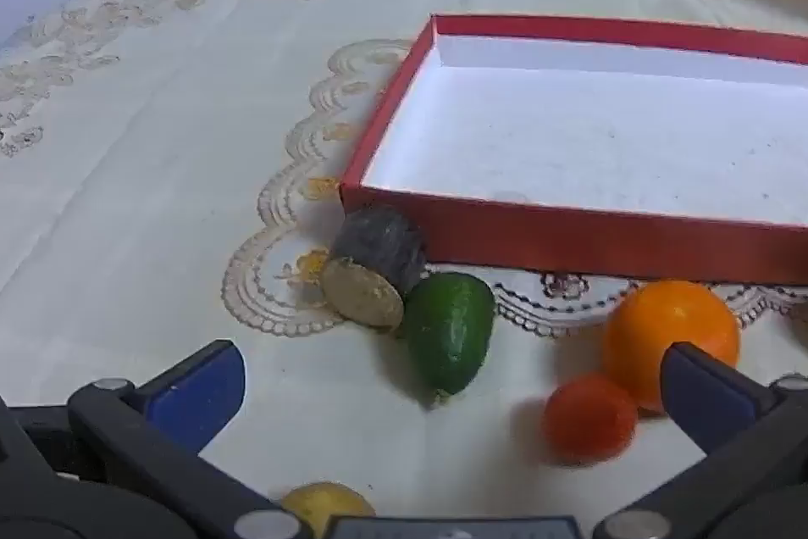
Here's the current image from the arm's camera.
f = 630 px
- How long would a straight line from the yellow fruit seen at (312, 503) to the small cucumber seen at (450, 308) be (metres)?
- around 0.074 metres
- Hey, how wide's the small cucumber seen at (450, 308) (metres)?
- around 0.027 metres
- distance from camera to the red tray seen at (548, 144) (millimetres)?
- around 308 millimetres
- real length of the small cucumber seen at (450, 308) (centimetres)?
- around 3.8 centimetres
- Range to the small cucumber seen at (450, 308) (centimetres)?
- around 18.9 centimetres
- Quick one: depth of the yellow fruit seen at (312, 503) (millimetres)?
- around 136 millimetres
